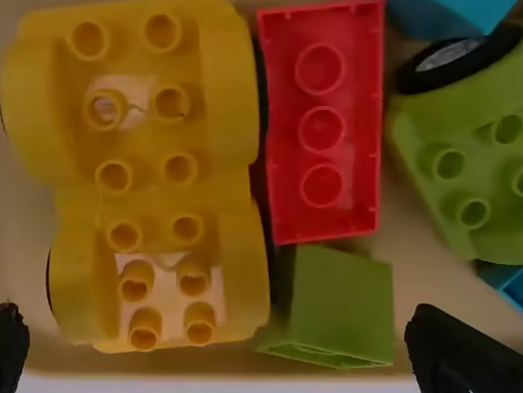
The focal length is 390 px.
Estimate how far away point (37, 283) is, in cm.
13.1
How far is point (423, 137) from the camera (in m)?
0.103
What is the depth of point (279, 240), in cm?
11.6
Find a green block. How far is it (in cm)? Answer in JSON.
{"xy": [342, 302], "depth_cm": 11.3}
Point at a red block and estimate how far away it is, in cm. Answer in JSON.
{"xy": [293, 154], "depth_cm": 11.0}
